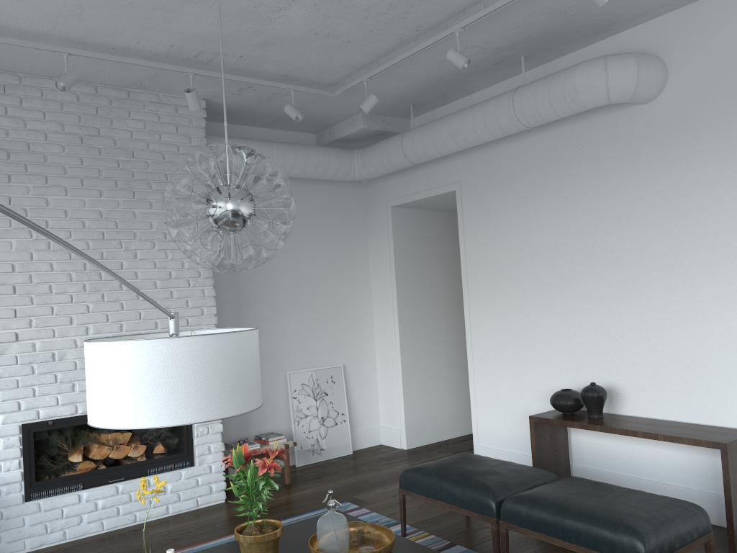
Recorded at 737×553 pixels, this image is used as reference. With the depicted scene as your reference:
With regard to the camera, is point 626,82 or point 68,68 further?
point 68,68

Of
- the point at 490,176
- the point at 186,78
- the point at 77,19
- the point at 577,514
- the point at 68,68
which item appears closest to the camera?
the point at 577,514

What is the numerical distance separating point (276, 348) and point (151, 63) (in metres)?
2.83

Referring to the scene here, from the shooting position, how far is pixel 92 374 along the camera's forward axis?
1.50 metres

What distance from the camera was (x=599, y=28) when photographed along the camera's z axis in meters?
4.25

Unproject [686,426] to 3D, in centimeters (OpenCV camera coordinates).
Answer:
(195, 92, 391)

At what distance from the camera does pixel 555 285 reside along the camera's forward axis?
15.9 ft

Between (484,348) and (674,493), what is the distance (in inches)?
72.2

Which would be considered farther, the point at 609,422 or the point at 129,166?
the point at 129,166

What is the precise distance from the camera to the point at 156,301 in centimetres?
483

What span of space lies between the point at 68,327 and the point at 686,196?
13.8 ft

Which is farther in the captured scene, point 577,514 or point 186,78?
point 186,78

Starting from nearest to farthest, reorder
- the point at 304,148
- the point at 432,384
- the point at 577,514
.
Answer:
1. the point at 577,514
2. the point at 304,148
3. the point at 432,384

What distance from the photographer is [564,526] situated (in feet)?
9.95

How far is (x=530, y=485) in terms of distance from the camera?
3582 mm

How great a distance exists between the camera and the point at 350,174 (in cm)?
615

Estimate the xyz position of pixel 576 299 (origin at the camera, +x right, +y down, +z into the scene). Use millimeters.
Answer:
(1530, 172, 4703)

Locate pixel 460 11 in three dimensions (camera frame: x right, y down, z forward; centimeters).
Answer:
(55, -160, 386)

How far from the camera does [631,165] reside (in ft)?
14.2

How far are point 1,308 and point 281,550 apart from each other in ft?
8.62

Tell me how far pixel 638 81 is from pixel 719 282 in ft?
4.39

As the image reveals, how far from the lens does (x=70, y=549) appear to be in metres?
4.23

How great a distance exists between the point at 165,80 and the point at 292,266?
2.15 metres
